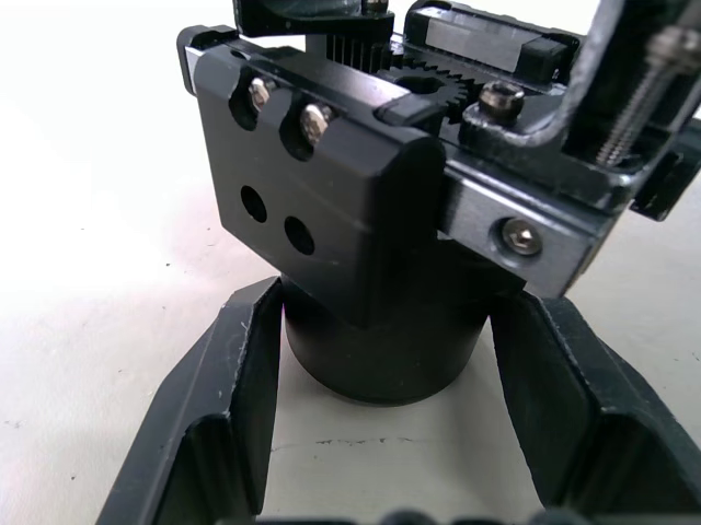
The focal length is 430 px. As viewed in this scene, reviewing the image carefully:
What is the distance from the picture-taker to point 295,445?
0.095m

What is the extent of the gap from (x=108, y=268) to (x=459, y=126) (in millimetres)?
109

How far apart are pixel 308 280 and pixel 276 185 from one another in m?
0.015

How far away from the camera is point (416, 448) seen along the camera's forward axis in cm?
9.5

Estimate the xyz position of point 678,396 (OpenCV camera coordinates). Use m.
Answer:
(0.077, 0.031, 0.100)

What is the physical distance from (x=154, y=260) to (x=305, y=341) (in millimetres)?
63

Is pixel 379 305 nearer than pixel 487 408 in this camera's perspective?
Yes

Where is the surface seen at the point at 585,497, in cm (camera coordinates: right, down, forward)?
(3.5, 3.5, 6.5)

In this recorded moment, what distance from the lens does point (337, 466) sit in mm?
92

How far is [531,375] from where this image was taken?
0.241ft

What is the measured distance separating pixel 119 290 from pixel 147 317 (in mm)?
14

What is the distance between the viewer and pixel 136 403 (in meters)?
0.096

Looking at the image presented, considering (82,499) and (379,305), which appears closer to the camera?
(379,305)

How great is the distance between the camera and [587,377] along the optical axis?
6.2cm

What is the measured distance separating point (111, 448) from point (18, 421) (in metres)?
0.024

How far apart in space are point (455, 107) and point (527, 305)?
36 millimetres

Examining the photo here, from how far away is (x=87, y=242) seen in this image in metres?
0.132

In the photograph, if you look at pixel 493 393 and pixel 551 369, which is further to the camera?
pixel 493 393

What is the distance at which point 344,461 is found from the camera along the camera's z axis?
93mm

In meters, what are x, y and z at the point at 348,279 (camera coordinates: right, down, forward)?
(0.000, 0.002, 0.061)

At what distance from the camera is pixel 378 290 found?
0.201 feet
